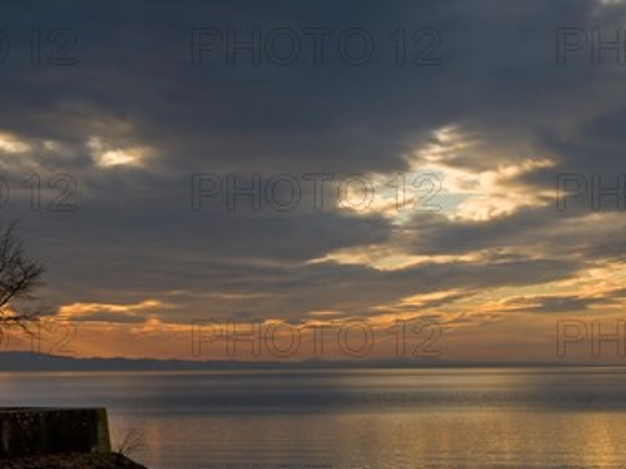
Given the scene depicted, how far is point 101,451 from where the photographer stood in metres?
40.9

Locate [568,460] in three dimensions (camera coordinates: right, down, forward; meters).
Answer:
(18.68, 16.57, 78.20)

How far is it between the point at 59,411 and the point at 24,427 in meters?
2.22

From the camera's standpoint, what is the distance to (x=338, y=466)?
74.9 meters

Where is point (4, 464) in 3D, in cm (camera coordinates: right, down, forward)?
(-1015, 759, 3623)

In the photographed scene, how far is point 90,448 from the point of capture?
40637 mm

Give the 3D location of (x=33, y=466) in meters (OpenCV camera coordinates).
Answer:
(-9.41, 7.84, 37.07)

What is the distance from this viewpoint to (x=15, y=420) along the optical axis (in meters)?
37.4

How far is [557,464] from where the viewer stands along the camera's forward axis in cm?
7559

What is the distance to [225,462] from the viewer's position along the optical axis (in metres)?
77.9

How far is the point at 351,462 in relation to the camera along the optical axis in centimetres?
7786

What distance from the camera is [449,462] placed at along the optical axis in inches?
3026

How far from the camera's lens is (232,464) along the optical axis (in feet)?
252
